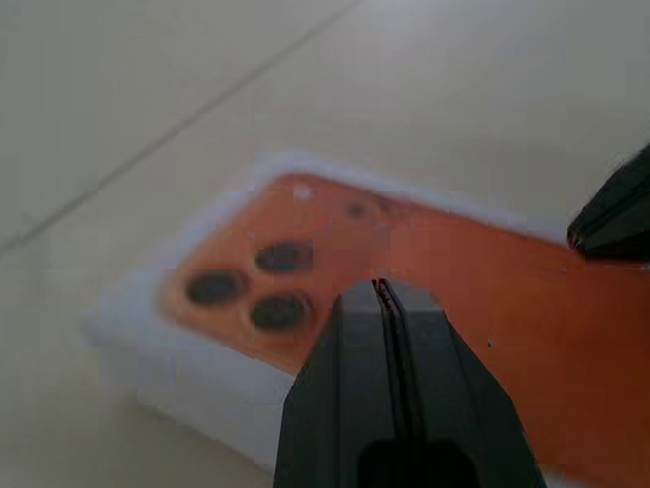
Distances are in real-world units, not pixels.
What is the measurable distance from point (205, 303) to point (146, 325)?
0.049 ft

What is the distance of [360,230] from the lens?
0.144m

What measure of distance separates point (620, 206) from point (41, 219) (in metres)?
0.211

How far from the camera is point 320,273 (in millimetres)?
128

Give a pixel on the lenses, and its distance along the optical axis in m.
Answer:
[280, 313], 0.118 m

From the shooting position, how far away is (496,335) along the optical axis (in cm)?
10.8

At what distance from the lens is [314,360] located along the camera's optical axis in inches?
2.88

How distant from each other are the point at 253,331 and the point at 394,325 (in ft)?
0.165

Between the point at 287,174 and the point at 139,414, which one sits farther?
the point at 287,174

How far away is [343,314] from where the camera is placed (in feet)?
0.249

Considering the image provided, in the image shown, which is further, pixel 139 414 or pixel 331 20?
pixel 331 20

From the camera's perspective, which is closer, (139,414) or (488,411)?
(488,411)

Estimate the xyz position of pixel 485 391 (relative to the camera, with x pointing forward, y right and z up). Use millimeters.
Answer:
(65, 22, -20)

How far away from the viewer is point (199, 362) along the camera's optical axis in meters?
0.110

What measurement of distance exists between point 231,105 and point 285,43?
11.0cm

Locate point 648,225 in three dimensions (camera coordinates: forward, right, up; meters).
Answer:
(0.107, 0.074, 0.004)

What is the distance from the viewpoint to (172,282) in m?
0.128

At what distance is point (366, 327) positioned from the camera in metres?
0.072
